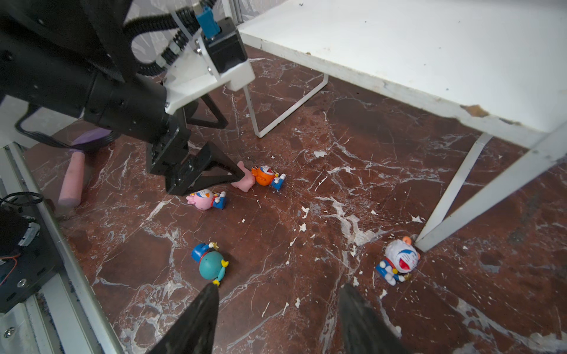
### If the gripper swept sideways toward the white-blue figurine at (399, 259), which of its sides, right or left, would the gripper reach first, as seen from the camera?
left

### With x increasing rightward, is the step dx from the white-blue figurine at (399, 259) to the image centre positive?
no

